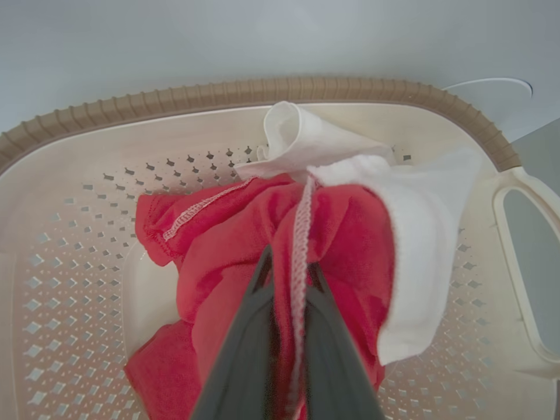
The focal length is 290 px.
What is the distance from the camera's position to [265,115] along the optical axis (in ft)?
0.631

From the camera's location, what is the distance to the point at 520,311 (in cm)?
16.7

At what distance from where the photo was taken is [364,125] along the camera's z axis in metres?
0.205

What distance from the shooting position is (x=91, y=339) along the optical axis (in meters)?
0.220

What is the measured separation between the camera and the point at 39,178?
0.575 feet

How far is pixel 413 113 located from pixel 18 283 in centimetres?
27.8

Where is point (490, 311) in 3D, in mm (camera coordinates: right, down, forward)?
(144, 69, 184)

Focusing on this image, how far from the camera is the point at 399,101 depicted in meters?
0.193

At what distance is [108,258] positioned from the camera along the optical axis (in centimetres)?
23.8

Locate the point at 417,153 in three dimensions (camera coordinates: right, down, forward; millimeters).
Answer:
(104, -42, 212)

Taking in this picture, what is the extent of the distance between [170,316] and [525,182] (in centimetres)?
28.5

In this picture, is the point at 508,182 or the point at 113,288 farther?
the point at 113,288

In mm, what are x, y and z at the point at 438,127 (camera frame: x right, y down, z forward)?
(111, -58, 196)

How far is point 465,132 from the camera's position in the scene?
18.8 centimetres

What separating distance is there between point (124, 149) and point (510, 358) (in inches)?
11.43

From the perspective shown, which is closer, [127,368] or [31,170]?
[31,170]

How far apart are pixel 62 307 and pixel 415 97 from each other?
29.1 cm

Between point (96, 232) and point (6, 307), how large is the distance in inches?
3.03

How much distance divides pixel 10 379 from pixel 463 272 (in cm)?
29.3

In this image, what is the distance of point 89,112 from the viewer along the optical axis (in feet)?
0.575
